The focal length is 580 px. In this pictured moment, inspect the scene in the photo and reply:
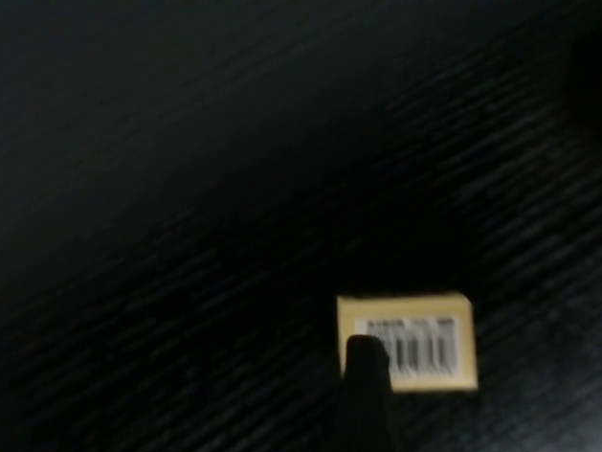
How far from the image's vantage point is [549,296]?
0.531 feet

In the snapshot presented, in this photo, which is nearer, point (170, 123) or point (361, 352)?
point (361, 352)

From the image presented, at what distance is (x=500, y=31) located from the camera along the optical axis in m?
0.165

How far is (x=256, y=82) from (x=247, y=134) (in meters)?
0.015

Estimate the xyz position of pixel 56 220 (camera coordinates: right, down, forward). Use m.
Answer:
(-0.070, -0.001, 0.167)

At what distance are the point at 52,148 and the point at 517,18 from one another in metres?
0.137

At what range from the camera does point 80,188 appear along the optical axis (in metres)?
0.166

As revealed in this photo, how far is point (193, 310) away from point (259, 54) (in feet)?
0.248

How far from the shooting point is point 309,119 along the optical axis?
0.541 ft

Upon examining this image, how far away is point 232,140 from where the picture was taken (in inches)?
6.54

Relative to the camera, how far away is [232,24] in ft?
0.548

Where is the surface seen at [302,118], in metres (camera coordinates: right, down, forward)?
(0.001, -0.031, 0.165)

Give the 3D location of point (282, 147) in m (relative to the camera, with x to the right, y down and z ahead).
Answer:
(-0.005, -0.022, 0.165)

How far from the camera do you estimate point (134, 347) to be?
0.537 feet

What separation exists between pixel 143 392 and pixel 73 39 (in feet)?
0.335

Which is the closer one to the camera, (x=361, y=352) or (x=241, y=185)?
(x=361, y=352)

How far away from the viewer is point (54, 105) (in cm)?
16.6

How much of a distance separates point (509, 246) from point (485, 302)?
1.7 cm

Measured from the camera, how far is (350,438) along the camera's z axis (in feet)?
0.247

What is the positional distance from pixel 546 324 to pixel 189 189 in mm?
107
